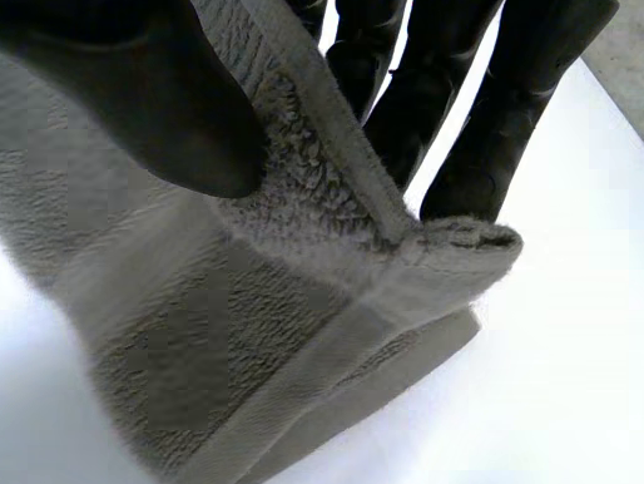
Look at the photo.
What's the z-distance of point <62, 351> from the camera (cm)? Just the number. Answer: 18.8
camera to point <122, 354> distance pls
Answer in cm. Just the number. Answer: 19.3
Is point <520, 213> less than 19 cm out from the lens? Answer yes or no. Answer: No.
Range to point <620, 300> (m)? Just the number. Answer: 0.405
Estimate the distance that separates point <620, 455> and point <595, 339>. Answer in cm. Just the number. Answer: 7.9
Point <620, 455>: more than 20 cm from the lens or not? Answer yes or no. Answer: Yes.
